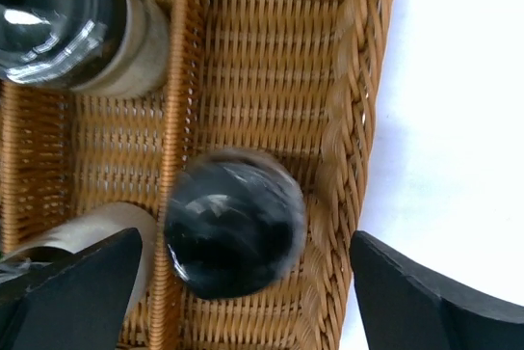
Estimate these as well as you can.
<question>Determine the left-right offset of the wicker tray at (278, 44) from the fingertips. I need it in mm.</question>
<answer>18 right</answer>
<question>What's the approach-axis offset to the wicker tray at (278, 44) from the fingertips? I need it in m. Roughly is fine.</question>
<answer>0.14</answer>
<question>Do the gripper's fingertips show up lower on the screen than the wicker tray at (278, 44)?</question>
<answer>yes</answer>
